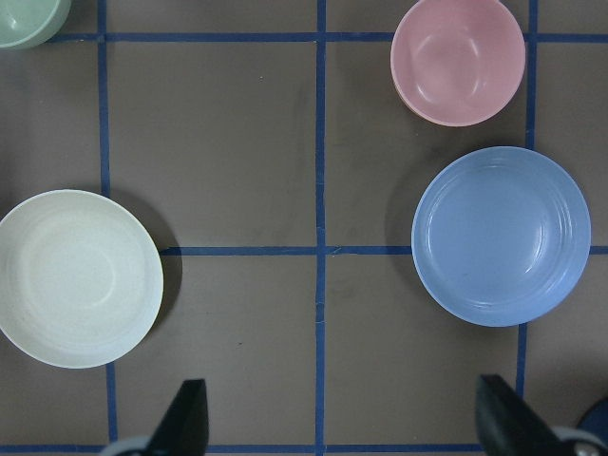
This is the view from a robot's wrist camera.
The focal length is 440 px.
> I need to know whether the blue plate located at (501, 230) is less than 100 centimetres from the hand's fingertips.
Yes
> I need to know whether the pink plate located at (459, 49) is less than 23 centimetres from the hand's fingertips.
No
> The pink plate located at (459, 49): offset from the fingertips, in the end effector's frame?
Right 15.6 centimetres, up 21.7 centimetres and forward 35.4 centimetres
